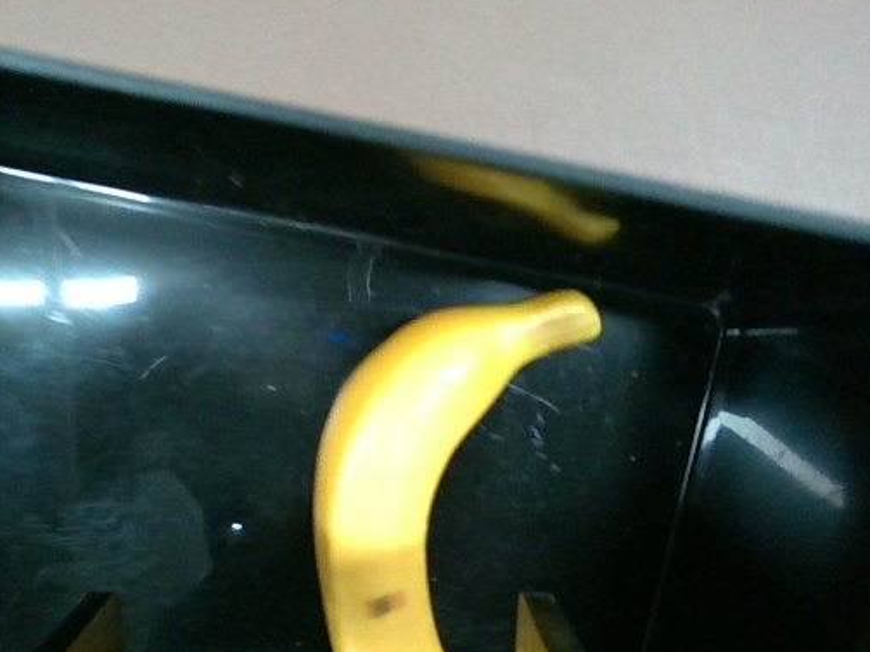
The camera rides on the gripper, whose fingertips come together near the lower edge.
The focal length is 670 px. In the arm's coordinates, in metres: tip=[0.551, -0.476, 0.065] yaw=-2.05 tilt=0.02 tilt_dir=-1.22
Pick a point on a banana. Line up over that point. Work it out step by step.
Banana: at (409, 474)
Where the gripper would land: (325, 584)
Offset right in the picture: about 0.024 m
Offset up in the picture: about 0.032 m
Picture right, in the arm's axes = (cos(yaw), sin(yaw)) = (cos(-2.05), sin(-2.05)) = (-0.461, -0.887)
Picture up, in the arm's axes = (-sin(yaw), cos(yaw)) = (0.887, -0.461)
Move = offset right * picture right + offset up * picture up = 0.024 * (-0.461, -0.887) + 0.032 * (0.887, -0.461) = (0.017, -0.036) m
New position = tip + move = (0.551, -0.476) + (0.017, -0.036) = (0.568, -0.512) m
Distance to move = sqrt(0.017^2 + (-0.036)^2) = 0.040 m
Lined up already (within 0.02 m)? 0.040 >= 0.02, so no
